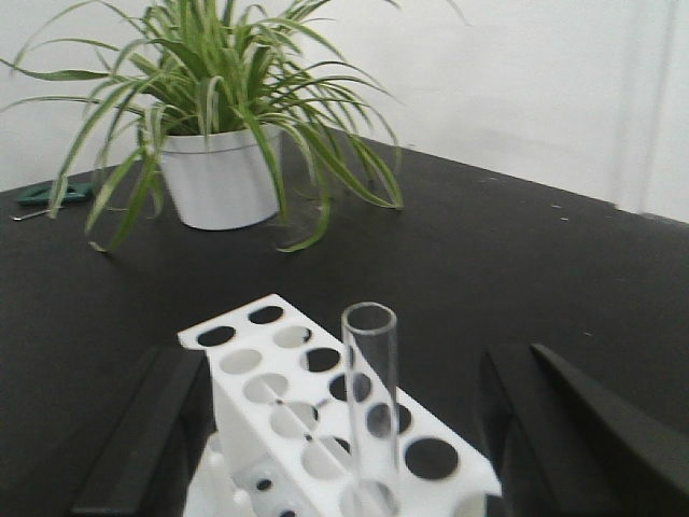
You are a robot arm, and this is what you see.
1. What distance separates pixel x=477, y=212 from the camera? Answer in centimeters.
70.3 centimeters
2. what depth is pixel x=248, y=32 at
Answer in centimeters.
60.2 centimeters
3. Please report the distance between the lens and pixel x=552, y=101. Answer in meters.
0.723 meters
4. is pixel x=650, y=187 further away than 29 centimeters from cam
Yes
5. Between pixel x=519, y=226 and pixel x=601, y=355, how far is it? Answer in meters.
0.250 meters
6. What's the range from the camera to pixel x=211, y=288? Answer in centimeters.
56.3 centimeters
